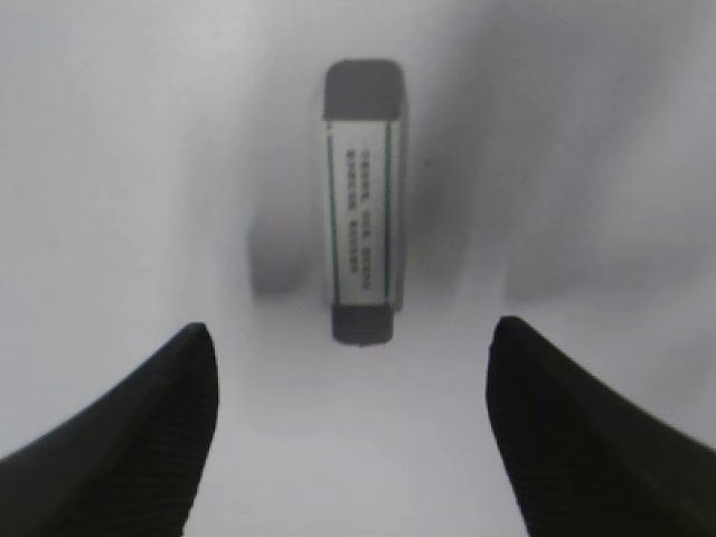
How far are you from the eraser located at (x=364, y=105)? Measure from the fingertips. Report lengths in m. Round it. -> 0.06 meters
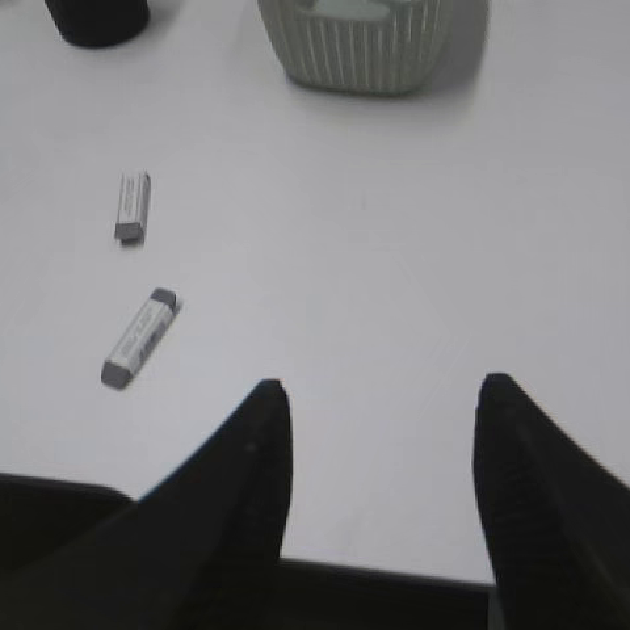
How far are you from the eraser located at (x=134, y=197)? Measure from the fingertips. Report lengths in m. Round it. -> 0.38 meters
